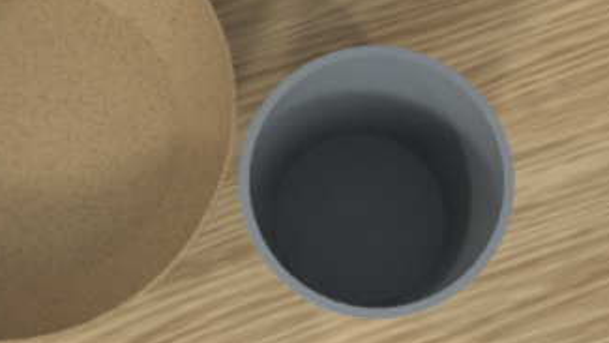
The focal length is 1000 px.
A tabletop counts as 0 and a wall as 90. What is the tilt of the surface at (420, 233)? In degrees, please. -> 0
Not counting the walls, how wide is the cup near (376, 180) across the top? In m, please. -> 0.065
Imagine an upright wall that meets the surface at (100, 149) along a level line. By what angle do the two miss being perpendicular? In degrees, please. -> 0
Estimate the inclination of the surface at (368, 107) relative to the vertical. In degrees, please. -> 4
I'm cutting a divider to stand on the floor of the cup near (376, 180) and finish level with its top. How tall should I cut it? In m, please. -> 0.080
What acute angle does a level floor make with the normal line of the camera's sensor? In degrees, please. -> 80
